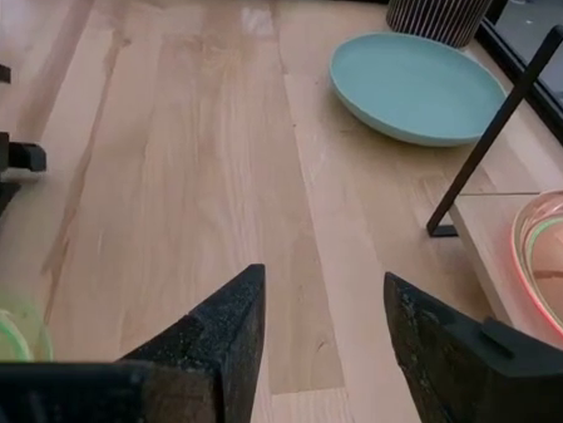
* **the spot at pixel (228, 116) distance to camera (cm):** 41.3
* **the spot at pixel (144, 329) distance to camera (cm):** 26.4
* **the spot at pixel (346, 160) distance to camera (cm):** 39.2
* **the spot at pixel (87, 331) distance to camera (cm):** 25.8
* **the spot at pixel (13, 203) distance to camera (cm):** 31.3
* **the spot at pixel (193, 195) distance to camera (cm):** 34.1
